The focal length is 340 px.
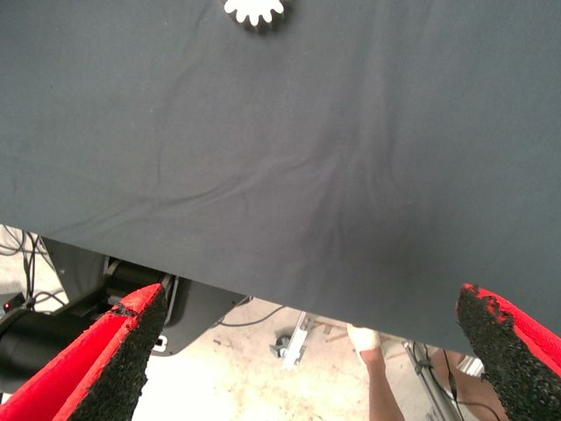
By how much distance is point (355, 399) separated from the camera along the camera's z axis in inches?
55.87

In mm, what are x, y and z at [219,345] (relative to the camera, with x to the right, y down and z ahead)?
(-269, 565, 1359)

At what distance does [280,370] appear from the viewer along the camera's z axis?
1383mm

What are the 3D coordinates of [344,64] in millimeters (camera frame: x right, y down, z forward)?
(46, -113, 268)

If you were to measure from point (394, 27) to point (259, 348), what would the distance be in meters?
1.327

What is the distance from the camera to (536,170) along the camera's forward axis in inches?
11.39

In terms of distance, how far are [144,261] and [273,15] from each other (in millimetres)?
244

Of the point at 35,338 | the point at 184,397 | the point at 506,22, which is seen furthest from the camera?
the point at 184,397

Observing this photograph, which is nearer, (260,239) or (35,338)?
(260,239)

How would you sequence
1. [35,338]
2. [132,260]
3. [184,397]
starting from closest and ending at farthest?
1. [132,260]
2. [35,338]
3. [184,397]

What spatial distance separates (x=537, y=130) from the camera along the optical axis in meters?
0.280

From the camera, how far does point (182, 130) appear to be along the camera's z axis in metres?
0.285

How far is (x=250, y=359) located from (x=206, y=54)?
4.386 ft

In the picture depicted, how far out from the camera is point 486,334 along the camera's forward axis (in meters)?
0.085

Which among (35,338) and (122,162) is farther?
(35,338)

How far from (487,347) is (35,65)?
35.1cm

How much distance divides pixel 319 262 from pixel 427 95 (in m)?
0.172

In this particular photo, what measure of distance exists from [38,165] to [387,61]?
1.023 feet

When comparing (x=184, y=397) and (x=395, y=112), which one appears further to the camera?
(x=184, y=397)

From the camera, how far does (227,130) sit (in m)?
0.284

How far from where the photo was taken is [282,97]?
0.276 m

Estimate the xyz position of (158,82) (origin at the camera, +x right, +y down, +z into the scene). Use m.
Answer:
(-0.105, -0.101, 0.275)

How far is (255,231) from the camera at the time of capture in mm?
309
